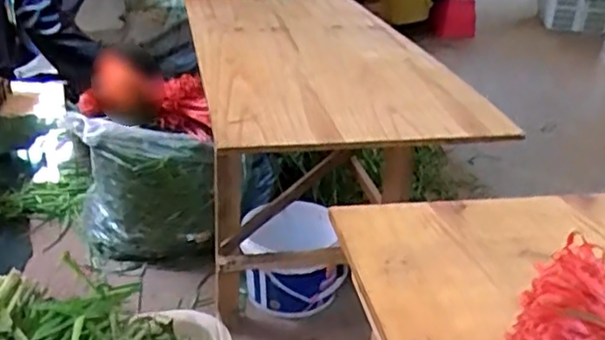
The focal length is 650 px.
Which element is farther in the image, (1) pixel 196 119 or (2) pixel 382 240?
(1) pixel 196 119

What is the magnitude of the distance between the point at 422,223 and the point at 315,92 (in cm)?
36.1

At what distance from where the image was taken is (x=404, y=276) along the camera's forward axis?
0.626 m

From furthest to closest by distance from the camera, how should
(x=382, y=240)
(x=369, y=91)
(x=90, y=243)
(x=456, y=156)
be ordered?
(x=456, y=156), (x=90, y=243), (x=369, y=91), (x=382, y=240)

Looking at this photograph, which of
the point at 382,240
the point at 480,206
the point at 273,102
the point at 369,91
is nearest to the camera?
the point at 382,240

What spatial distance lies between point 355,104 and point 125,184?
769 millimetres

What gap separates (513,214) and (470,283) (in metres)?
0.155

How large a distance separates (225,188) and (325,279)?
0.315 metres

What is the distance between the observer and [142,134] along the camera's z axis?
60.68 inches

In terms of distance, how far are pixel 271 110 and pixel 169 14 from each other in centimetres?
113.2

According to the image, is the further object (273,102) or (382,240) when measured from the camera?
(273,102)

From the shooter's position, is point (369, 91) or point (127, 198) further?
point (127, 198)

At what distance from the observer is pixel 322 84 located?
1.027 meters

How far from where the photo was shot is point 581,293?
1.538 ft

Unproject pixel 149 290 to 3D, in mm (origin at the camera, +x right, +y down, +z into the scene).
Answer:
(-379, 296, 1612)

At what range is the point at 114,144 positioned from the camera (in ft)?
5.126

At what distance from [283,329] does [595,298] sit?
1.067 metres

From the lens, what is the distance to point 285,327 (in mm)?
1477

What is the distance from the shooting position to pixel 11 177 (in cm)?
202.0

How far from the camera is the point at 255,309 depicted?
59.86 inches

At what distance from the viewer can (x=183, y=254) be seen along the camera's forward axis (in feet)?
5.405

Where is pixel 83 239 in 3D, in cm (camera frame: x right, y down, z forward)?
(-58.3, 18.5, 173.6)

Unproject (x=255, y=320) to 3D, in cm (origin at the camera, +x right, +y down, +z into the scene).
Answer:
(-10.9, 34.7, 151.2)
